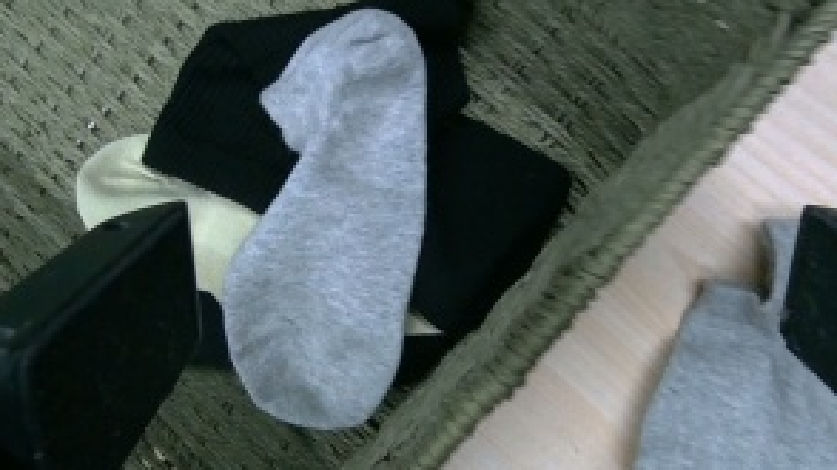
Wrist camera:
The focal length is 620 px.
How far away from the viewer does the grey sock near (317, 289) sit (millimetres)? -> approx. 227 mm
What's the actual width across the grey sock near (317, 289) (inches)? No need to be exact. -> approx. 2 in
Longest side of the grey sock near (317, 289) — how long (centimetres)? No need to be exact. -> approx. 15 cm
